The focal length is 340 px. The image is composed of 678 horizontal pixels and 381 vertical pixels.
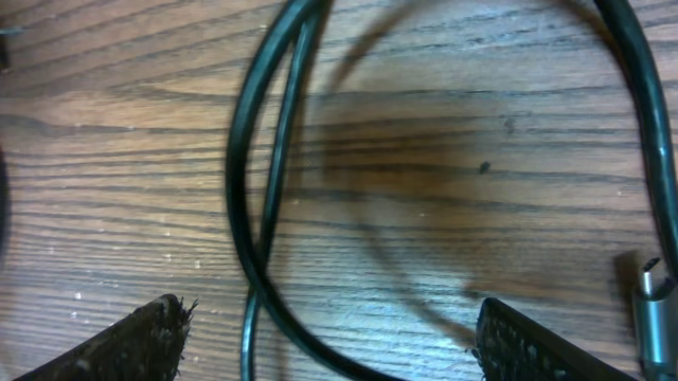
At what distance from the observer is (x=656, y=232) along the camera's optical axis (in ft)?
0.306

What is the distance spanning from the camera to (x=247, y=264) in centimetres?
12.4

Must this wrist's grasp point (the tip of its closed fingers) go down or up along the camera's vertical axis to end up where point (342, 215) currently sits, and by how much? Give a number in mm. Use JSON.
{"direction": "up", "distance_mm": 26}

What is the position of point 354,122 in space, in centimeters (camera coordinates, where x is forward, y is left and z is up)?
(10.6, -0.6, 2.0)

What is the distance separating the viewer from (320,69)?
0.105 meters

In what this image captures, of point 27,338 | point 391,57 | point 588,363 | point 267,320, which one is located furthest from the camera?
point 27,338

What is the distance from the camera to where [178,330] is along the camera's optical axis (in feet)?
0.297

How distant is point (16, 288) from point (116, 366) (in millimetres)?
140

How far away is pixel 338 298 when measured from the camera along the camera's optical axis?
12.0cm

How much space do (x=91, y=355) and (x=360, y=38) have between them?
0.321 ft

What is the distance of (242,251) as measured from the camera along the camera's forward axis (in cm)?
12.3

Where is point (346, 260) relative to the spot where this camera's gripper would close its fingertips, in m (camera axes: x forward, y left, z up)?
(0.021, -0.004, 0.011)

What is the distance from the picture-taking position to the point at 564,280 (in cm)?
10.1

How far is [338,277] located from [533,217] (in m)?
0.064

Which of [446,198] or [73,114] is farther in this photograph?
[73,114]

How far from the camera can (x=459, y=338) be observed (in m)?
0.112

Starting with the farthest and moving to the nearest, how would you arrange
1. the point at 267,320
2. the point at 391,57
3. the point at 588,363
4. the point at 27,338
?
1. the point at 27,338
2. the point at 267,320
3. the point at 391,57
4. the point at 588,363

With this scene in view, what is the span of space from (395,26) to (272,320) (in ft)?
0.353

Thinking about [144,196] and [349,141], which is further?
[144,196]

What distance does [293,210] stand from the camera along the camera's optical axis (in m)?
0.116

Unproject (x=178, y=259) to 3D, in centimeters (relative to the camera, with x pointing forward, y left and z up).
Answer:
(13.2, 6.1, -2.7)

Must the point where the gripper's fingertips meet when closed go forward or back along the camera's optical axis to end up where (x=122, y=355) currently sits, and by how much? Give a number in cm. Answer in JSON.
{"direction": "back", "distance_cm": 2.8}

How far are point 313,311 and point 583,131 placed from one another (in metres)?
0.101

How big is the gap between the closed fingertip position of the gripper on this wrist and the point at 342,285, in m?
0.024

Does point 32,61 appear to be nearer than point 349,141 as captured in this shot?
No

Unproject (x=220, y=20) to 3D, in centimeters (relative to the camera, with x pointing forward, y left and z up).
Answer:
(10.9, 3.7, 5.3)

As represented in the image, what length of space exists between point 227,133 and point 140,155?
0.122 feet
